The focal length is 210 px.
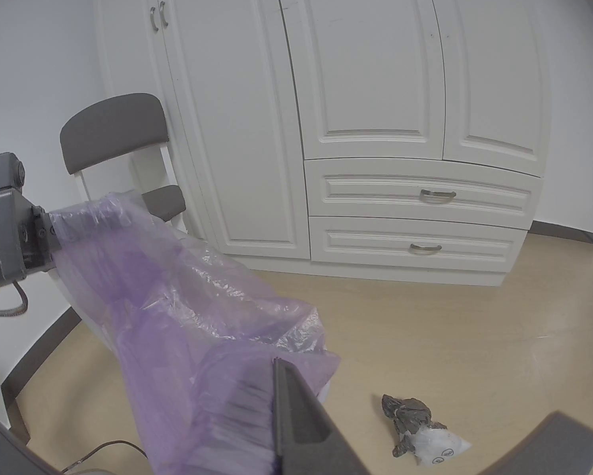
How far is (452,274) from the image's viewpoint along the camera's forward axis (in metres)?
0.672

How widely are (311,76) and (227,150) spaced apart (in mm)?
339

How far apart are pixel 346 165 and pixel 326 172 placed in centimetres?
6.0

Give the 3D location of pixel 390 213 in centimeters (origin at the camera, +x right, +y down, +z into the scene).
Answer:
(29.3, -7.8, 62.2)

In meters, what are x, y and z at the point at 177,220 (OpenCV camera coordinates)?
(-0.255, -0.040, 0.402)

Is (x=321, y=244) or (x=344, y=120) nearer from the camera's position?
(x=344, y=120)

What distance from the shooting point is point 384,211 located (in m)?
0.625

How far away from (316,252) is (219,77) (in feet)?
2.179

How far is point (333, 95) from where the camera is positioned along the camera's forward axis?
49.7 cm

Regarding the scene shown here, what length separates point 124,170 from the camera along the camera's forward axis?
730 millimetres

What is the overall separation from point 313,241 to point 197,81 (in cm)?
66.3

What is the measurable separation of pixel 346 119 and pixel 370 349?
630 millimetres

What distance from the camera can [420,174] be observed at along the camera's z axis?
1.783 feet

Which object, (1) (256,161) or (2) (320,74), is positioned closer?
(2) (320,74)

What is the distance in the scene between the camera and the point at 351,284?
767 millimetres

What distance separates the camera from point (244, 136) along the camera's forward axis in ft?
1.966

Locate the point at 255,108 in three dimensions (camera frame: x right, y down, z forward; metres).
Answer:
(-0.109, -0.381, 0.549)

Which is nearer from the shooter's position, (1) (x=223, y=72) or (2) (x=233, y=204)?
(1) (x=223, y=72)

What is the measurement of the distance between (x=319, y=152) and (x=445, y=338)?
665 mm

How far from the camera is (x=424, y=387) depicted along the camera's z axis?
399 millimetres

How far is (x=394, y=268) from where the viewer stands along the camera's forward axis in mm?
724
